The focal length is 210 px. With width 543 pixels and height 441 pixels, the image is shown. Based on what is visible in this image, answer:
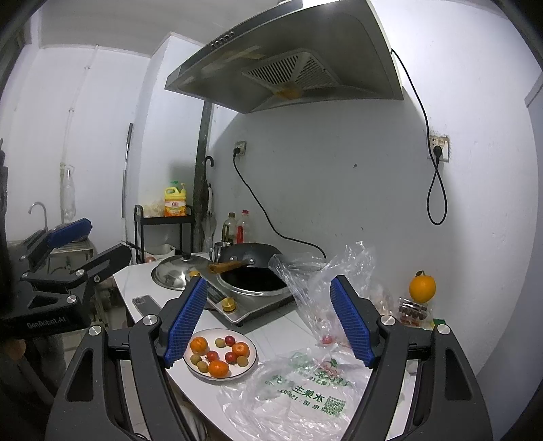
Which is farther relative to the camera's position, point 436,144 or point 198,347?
point 436,144

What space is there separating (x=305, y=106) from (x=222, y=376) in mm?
1062

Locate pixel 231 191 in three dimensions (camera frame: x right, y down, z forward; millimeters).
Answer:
(-217, -180, 1223)

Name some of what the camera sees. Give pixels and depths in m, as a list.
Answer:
- induction cooker (244, 305): 0.560 m
- steel lid (176, 271): 0.810 m
- bright orange (422, 287): 0.494 m
- black wok (251, 271): 0.743 m
- white plate (249, 365): 0.395 m

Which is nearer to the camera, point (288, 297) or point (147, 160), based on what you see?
point (288, 297)

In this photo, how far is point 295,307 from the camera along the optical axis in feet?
2.332

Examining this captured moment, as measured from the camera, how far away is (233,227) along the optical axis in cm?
112.6

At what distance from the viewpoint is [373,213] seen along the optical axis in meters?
0.720

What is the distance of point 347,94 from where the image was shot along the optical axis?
718 millimetres

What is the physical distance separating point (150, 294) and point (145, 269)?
245 mm

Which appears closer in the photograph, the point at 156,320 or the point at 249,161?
the point at 156,320

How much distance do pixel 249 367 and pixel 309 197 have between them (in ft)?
2.324

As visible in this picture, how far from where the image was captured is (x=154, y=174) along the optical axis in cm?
121.2

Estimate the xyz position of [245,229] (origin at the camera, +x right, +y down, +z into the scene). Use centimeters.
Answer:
(-11.8, 3.9, 105.7)

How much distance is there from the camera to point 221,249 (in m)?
1.009

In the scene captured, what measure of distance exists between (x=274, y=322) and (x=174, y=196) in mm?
996

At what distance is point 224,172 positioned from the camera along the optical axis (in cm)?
126.8

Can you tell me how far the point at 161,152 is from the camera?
3.997 feet
